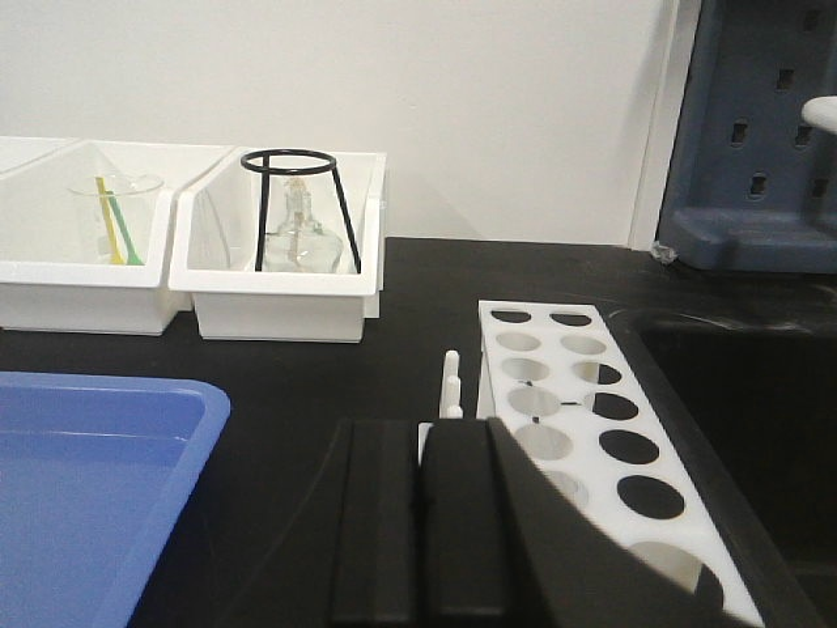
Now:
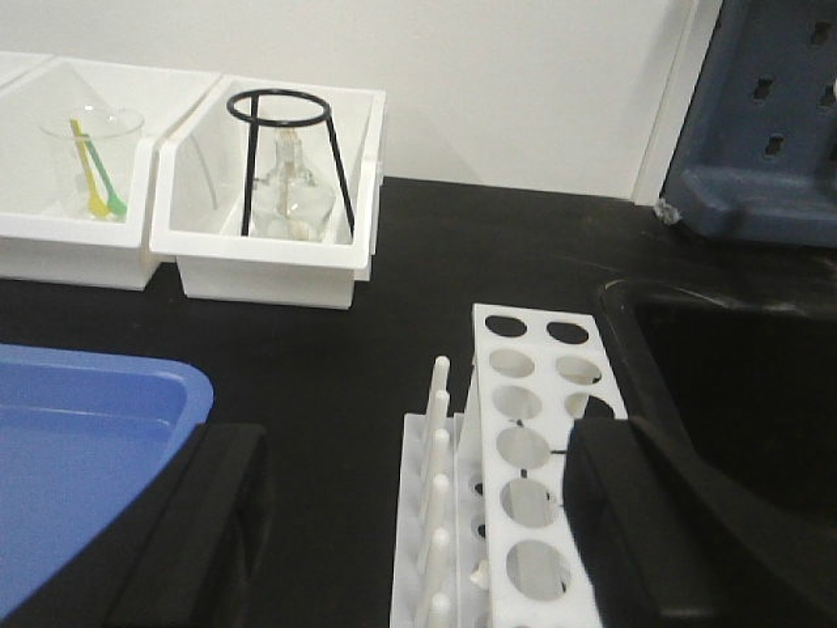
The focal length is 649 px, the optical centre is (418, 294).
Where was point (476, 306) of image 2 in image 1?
[481, 303]
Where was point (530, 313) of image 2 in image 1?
[533, 305]
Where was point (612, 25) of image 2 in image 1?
[591, 85]
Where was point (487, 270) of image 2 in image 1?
hidden
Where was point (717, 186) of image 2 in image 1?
[708, 224]
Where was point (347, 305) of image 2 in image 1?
[358, 338]
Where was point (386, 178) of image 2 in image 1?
[390, 237]
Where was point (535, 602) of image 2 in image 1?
hidden
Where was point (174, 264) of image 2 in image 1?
[191, 311]
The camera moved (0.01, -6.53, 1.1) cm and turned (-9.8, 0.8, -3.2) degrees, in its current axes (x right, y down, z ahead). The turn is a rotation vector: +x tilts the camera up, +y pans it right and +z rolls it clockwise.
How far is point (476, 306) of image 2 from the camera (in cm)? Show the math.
Same point in image 1: (481, 303)
Lens distortion: small
With the camera's turn undone = (481, 303) rotated by (9.8, -0.8, 3.2) degrees = (475, 195)
Parallax in y = 195 - 306 = -111 px
Pixels from centre = 195 - 294 = -99 px
Depth = (focal length * move down - pixels from centre * move ahead) / parallax = (649 * (-6.53) - (-99) * 1.1) / (-111) = (-4237.97 - (-108.9)) / (-111) = -4129.07 / (-111) = 37.2 cm
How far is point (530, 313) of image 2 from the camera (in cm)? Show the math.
Same point in image 1: (533, 305)
Lens distortion: small
With the camera's turn undone = (533, 305) rotated by (9.8, -0.8, 3.2) degrees = (527, 200)
Parallax in y = 200 - 313 = -113 px
Pixels from centre = 200 - 294 = -94 px
Depth = (focal length * move down - pixels from centre * move ahead) / parallax = (649 * (-6.53) - (-94) * 1.1) / (-113) = (-4237.97 - (-103.4)) / (-113) = -4134.57 / (-113) = 36.6 cm
